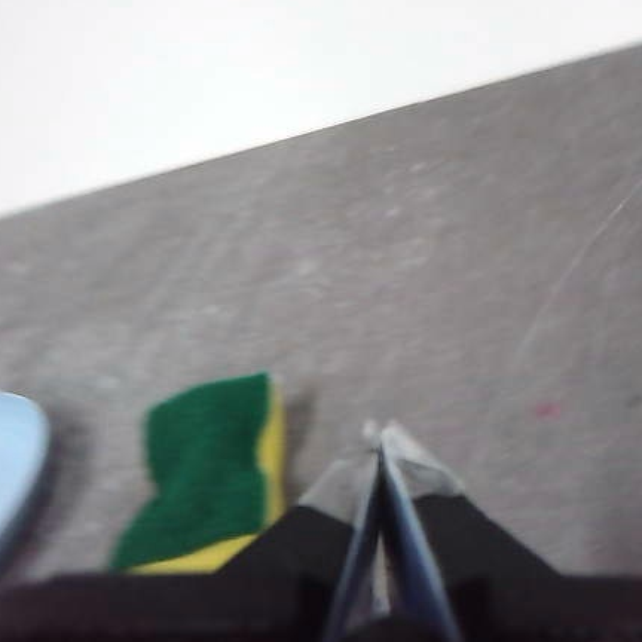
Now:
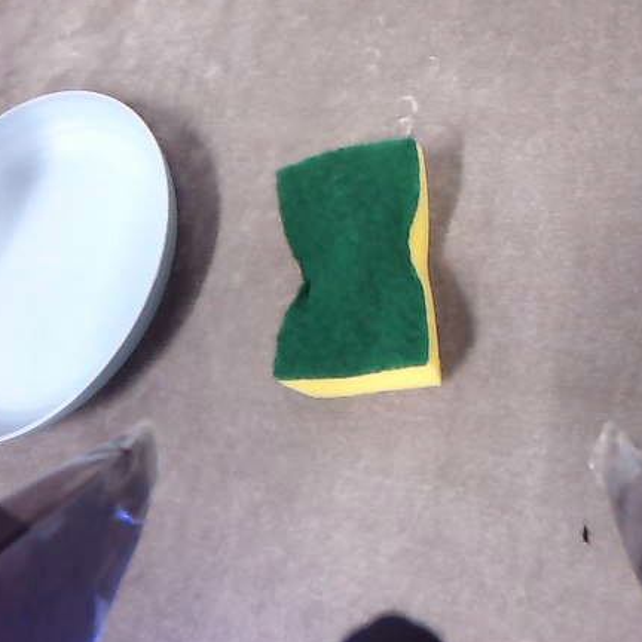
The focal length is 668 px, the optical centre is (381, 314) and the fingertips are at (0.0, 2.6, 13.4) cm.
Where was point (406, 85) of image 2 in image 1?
[271, 369]
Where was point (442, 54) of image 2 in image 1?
[301, 348]
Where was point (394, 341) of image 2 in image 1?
[232, 511]
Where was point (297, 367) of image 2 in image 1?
[135, 553]
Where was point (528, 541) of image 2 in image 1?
out of view
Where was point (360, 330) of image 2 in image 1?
[200, 510]
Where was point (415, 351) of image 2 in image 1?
[251, 516]
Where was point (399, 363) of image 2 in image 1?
[231, 529]
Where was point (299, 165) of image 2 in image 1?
[169, 403]
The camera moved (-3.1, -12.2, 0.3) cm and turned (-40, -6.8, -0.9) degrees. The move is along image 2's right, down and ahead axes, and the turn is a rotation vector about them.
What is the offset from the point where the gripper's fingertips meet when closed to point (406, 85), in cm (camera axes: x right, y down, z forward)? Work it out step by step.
Same point in image 1: (271, 369)
Lens distortion: small
Corrected for the turn = (271, 369) rotated by (40, 6.8, 0.9) degrees = (343, -158)
Parallax in y = -158 - 85 = -243 px
Pixels from centre = -158 - 314 = -472 px
Depth = (focal length * move down - pixels from centre * move ahead) / parallax = (668 * (-12.2) - (-472) * 0.3) / (-243) = (-8149.6 - (-141.6)) / (-243) = -8008 / (-243) = 33.0 cm
Right of the camera = (x - centre x) * depth / focal length = (406 - 381) * 33.0 / 668 = 1.2 cm
Down from the camera = (y - centre y) * depth / focal length = (85 - 314) * 33.0 / 668 = -11.3 cm
From the fingertips = (right, down, depth) - fingertips = (1.2, -11.3, 33.0) - (0.0, 2.6, 13.4) = (1.2, -13.9, 19.6) cm
Would closing now pinch that exact spot? no
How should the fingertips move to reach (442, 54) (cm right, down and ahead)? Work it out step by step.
Same point in image 1: (301, 348)
Lens distortion: small
Corrected for the turn = (301, 348) rotated by (40, 6.8, 0.9) degrees = (378, -191)
Parallax in y = -191 - 54 = -245 px
Pixels from centre = -191 - 314 = -505 px
Depth = (focal length * move down - pixels from centre * move ahead) / parallax = (668 * (-12.2) - (-505) * 0.3) / (-245) = (-8149.6 - (-151.5)) / (-245) = -7998.1 / (-245) = 32.6 cm
Right of the camera = (x - centre x) * depth / focal length = (442 - 381) * 32.6 / 668 = 3.0 cm
Down from the camera = (y - centre y) * depth / focal length = (54 - 314) * 32.6 / 668 = -12.7 cm
From the fingertips = (right, down, depth) - fingertips = (3.0, -12.7, 32.6) - (0.0, 2.6, 13.4) = (3.0, -15.3, 19.2) cm
Would closing now pinch that exact spot? no
